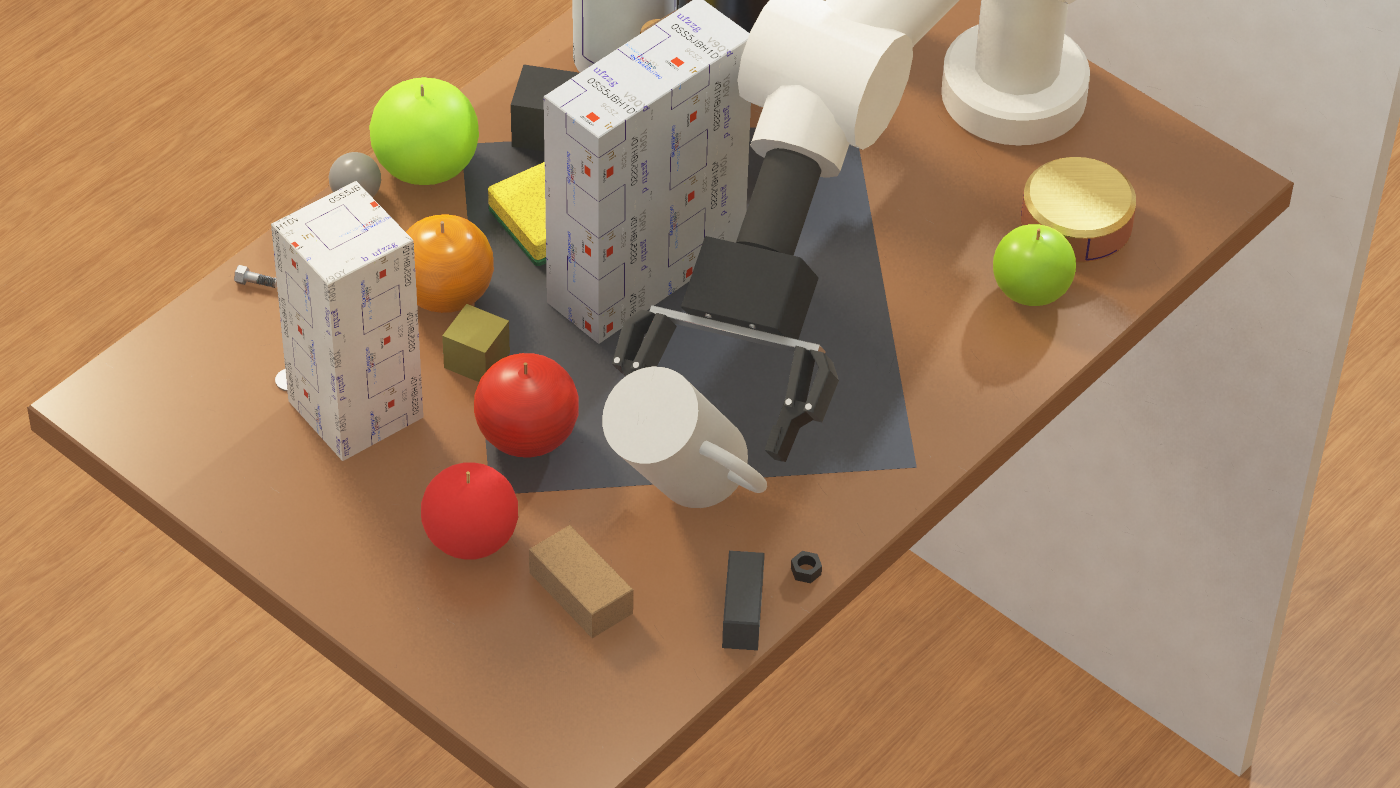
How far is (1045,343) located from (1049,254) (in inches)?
2.63

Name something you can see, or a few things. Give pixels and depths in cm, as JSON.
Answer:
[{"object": "box", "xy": [644, 167], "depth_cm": 262.4}]

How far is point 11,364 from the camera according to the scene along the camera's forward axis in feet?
12.792

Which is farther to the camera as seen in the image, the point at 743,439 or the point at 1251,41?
the point at 1251,41

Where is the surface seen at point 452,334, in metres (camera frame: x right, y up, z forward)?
(-0.180, 0.043, 2.677)

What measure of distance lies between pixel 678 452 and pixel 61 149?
178.1 cm

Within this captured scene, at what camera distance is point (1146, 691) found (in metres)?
3.608

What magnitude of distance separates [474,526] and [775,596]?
216 millimetres

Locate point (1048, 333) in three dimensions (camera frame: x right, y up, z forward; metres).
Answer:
(0.259, 0.045, 2.737)

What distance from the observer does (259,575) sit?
2.573 m

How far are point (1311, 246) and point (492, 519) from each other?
85.2 centimetres

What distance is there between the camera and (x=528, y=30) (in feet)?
13.944

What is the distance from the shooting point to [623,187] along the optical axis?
2620 millimetres

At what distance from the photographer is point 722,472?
2.567 m

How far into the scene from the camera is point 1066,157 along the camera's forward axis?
2.812m

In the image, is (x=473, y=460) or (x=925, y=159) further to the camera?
(x=925, y=159)

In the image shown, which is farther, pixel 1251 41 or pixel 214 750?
pixel 214 750

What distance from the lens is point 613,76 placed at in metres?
2.598
